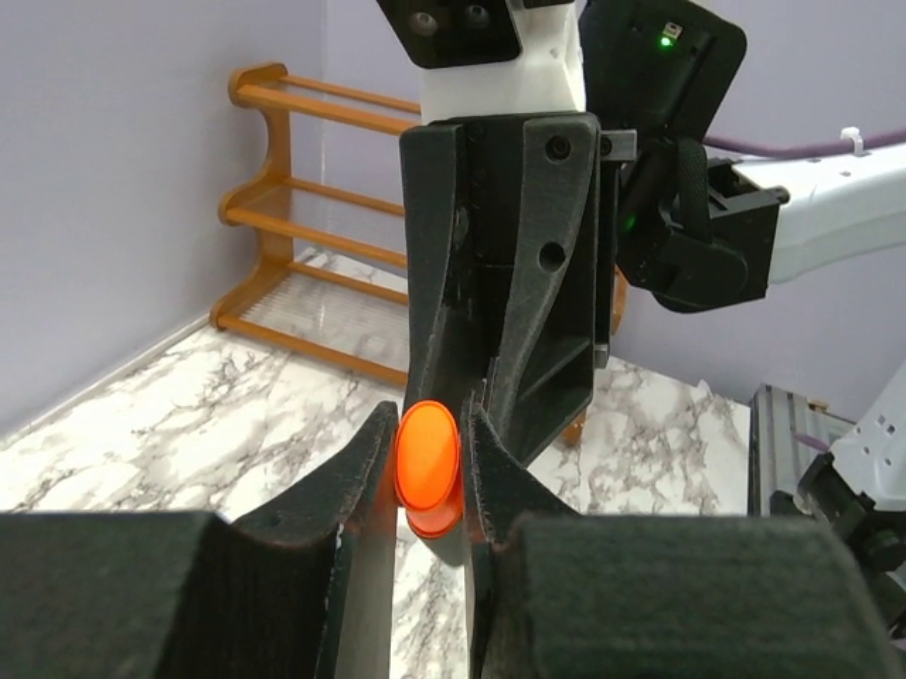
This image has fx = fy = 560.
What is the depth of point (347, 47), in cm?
77.8
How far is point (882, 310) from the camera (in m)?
0.70
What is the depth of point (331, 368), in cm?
71.1
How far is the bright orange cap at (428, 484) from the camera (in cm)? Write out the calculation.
Physical span ≈ 3.3 cm
Edges: (424, 402), (431, 538)
Apparent span = √((431 − 424)² + (538 − 402)²) = 136 px
Distance = focal length × physical span / apparent span = 560 × 3.3 / 136 = 13.6 cm
